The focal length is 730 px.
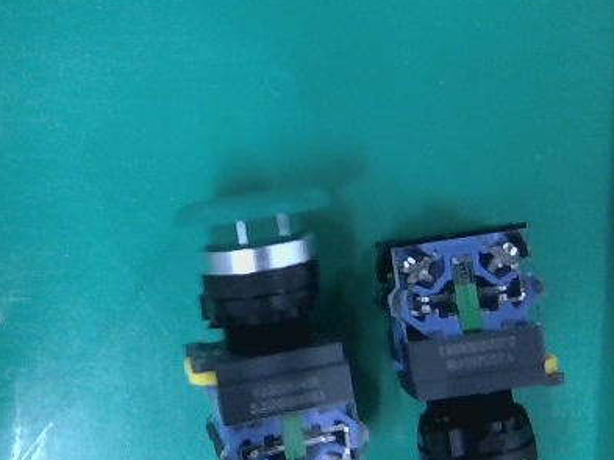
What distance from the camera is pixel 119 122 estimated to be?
0.198 metres

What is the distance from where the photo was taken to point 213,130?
7.86 inches

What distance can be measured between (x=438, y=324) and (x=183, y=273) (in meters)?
0.071

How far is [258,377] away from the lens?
0.170m

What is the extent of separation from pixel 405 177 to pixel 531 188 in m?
0.035

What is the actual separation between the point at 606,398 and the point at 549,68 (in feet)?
0.305

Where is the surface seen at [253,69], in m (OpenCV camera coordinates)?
(-0.015, -0.043, 0.199)

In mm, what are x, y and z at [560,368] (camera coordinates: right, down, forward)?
(71, 39, 208)

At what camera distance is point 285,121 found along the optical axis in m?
0.201

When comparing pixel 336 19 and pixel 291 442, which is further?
pixel 336 19

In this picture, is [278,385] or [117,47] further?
[117,47]

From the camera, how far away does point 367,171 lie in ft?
0.664

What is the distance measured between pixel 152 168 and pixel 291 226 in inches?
1.84

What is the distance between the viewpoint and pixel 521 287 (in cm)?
17.7

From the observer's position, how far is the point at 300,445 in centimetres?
17.2

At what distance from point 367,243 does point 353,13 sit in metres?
0.062

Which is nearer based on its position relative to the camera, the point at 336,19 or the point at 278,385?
the point at 278,385

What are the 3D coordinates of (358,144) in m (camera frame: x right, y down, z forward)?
(0.014, -0.023, 0.202)

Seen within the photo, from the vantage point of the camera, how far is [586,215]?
8.12 inches

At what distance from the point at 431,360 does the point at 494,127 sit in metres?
0.069

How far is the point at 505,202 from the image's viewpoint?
0.672ft
